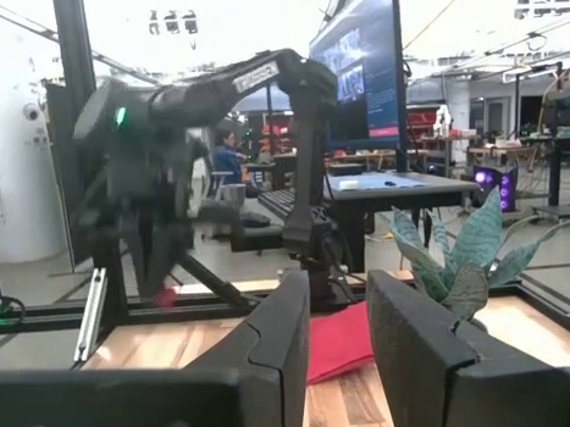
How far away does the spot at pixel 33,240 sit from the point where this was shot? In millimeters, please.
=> 3933
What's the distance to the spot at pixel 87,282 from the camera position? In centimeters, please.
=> 351.1
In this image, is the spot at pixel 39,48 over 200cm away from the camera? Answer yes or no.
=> yes
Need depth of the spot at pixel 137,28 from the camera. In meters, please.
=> 4.493
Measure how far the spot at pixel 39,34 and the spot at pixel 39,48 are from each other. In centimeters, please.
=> 13.1
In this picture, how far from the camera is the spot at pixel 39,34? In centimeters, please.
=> 385.8
